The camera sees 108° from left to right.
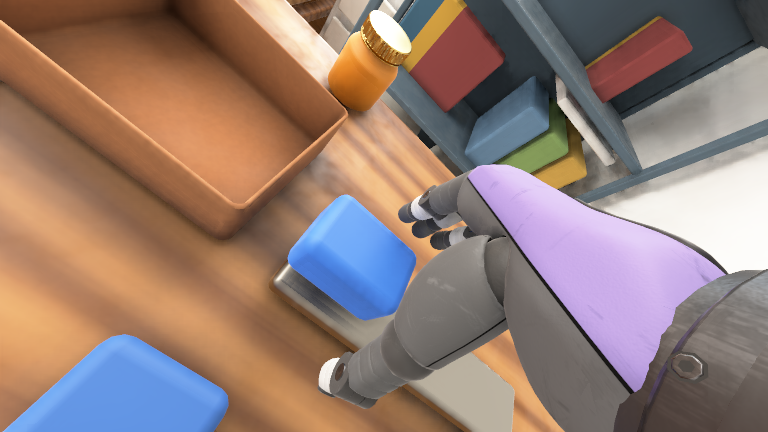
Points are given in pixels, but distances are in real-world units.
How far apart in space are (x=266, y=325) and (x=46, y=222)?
0.135 meters

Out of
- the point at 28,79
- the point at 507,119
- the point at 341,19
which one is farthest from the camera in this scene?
the point at 341,19

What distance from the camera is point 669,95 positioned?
3.488ft

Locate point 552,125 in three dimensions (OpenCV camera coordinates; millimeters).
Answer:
(562, -302, 933)

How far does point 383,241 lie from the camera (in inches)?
6.90

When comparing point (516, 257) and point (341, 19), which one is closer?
point (516, 257)

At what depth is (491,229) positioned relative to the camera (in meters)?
0.090

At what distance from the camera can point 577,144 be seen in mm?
1026

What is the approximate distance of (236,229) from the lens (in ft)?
0.646

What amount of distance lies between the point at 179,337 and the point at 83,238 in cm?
7.9

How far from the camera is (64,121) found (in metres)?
0.169

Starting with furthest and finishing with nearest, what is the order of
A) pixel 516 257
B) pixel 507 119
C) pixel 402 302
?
pixel 507 119 > pixel 402 302 > pixel 516 257

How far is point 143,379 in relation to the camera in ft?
0.369

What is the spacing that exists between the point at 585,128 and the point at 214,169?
1.014 metres

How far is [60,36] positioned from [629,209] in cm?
118.5

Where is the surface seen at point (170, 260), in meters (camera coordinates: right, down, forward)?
(-0.139, 0.029, 0.182)

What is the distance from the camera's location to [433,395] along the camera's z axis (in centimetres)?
22.3

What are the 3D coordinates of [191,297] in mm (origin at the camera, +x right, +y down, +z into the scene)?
(-124, 53, 181)

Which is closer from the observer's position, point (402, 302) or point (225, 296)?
point (402, 302)

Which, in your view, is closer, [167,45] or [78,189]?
[78,189]

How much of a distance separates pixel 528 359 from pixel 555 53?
90.0 centimetres

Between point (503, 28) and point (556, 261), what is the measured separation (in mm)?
1286

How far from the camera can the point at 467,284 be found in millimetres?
78
